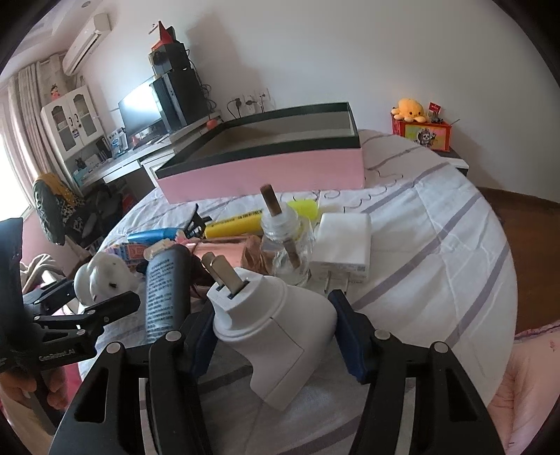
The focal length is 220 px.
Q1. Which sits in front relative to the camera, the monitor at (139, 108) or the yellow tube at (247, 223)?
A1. yellow tube

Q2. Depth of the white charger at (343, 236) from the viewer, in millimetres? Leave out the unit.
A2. 144

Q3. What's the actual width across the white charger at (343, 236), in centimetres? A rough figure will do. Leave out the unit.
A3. 4

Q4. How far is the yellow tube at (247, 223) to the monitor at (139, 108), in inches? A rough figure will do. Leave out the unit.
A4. 68

